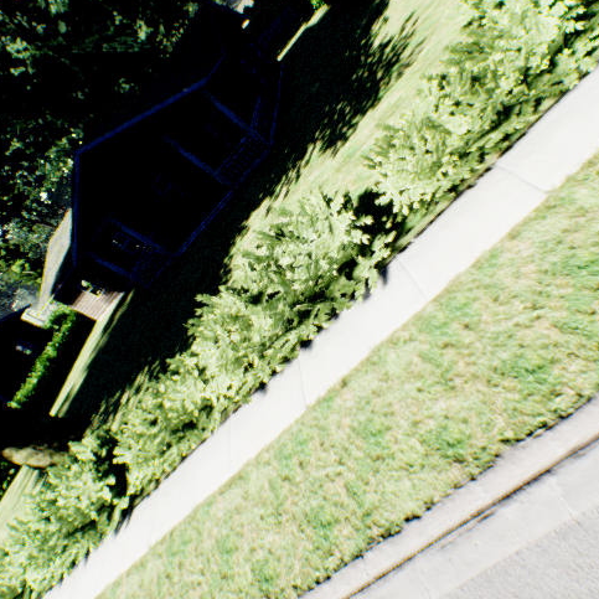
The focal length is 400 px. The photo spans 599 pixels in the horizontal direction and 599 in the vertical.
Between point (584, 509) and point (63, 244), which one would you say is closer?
point (584, 509)

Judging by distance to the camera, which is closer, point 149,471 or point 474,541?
point 474,541

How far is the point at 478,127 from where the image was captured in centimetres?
486

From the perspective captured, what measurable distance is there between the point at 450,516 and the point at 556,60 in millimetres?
5481

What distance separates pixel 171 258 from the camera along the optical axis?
63.9 ft

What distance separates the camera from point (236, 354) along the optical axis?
6.82 m

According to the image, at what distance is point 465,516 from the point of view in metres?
3.44

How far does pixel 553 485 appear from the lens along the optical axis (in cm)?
308

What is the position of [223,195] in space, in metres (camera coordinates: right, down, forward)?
(-3.52, -4.93, 18.20)

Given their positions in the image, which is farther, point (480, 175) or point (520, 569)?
point (480, 175)

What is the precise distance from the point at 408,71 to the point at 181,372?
8.61m

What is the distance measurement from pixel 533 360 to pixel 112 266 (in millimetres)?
20015

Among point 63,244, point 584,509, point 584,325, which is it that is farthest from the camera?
point 63,244

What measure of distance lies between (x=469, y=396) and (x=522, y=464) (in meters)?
0.74

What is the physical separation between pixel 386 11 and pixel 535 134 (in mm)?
12060

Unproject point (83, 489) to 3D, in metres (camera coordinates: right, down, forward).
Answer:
(-4.32, 3.75, 8.50)

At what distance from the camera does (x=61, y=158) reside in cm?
3312

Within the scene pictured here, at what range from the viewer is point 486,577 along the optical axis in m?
3.17

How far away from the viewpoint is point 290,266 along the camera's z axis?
256 inches

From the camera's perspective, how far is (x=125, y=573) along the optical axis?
734cm

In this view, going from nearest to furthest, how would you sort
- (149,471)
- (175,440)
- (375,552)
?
(375,552), (175,440), (149,471)

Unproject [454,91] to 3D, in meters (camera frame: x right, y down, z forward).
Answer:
(2.06, -2.78, 4.96)

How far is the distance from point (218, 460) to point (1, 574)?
7.51 m
